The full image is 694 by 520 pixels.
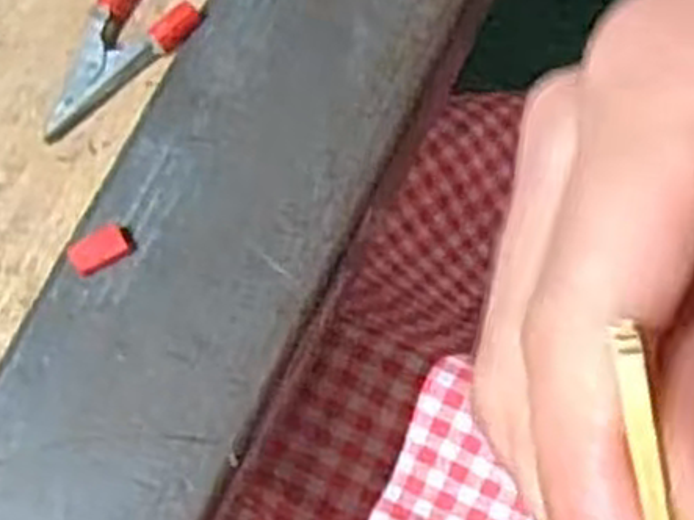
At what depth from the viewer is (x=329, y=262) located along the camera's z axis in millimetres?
266

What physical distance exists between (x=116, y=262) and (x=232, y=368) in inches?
1.42

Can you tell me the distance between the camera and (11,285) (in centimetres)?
26.5

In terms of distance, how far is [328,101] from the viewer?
0.900 ft

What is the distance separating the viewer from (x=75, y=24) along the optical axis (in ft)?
0.925

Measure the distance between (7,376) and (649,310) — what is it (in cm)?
15.1

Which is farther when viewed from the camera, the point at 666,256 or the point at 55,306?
the point at 55,306

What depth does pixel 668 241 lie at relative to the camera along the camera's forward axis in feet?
0.521

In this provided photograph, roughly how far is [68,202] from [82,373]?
41 mm

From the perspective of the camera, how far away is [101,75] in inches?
10.77

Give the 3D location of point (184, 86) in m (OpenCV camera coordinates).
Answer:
(-0.039, -0.041, 0.277)

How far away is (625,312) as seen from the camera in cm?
15.7

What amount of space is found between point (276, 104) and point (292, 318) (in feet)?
0.169

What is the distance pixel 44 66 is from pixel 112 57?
0.061 feet

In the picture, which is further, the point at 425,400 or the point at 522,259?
the point at 425,400

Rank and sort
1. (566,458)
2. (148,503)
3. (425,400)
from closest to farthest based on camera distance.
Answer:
(566,458), (148,503), (425,400)

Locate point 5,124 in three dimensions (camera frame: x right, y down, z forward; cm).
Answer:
(-8.2, -3.3, 27.5)

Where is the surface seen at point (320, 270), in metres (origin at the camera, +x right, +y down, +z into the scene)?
(-0.006, 0.002, 0.265)

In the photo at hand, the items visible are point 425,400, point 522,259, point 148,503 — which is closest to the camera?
point 522,259

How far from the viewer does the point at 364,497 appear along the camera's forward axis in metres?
0.326

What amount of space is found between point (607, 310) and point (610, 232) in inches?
0.42

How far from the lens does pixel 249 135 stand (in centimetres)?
27.2

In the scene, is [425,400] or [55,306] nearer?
[55,306]
